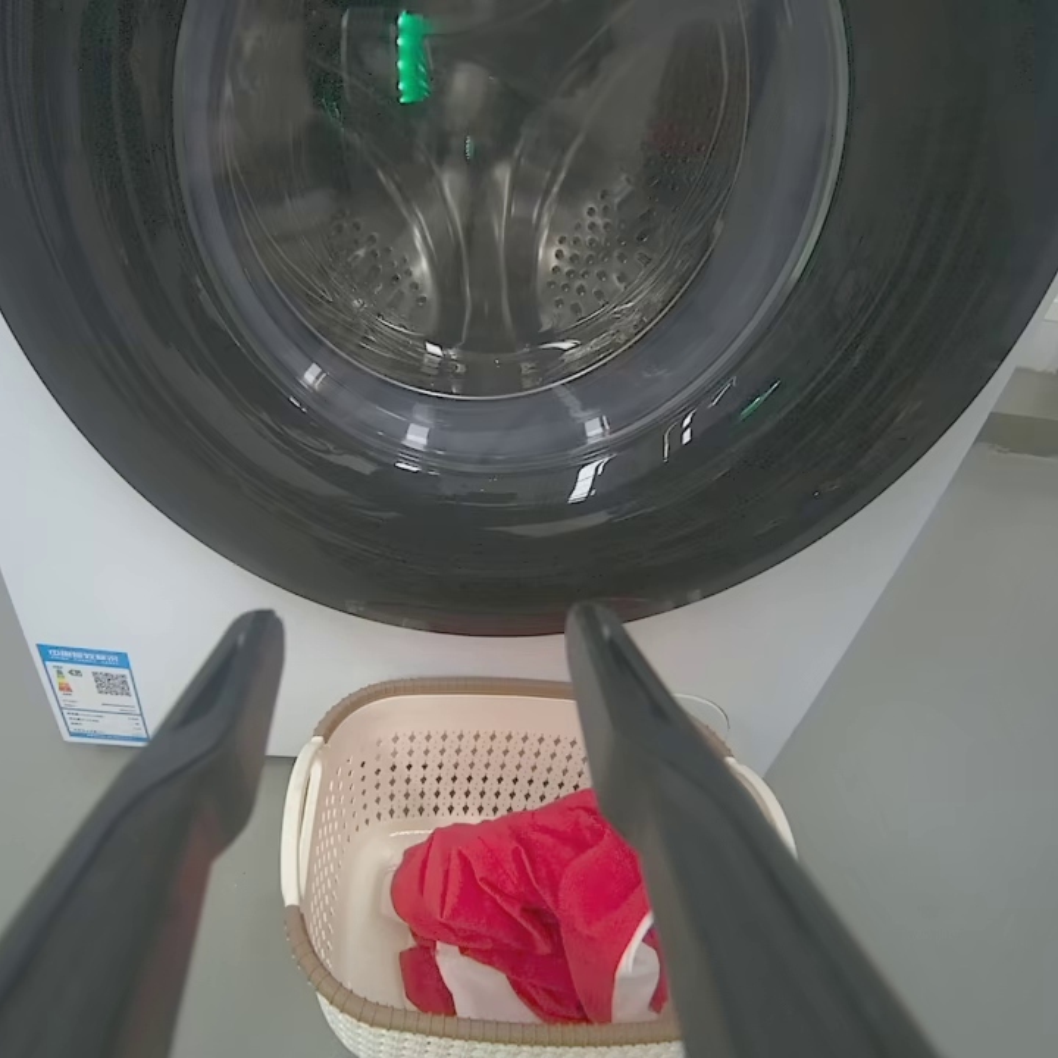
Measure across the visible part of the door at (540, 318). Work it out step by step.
Actual size ≈ 47.7 cm
Endpoints: (3, 318), (1030, 318)
Size in pixels = 1030 − 3 = 1027 px
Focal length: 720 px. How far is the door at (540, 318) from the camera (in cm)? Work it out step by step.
Distance from the camera = focal length × actual size ÷ size in pixels = 720 × 47.7 ÷ 1027 = 33.4 cm
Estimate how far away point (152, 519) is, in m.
0.433
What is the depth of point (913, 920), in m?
0.577
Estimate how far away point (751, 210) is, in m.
0.357
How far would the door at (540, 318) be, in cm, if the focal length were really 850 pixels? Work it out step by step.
Distance from the camera = focal length × actual size ÷ size in pixels = 850 × 47.7 ÷ 1027 = 39.5 cm
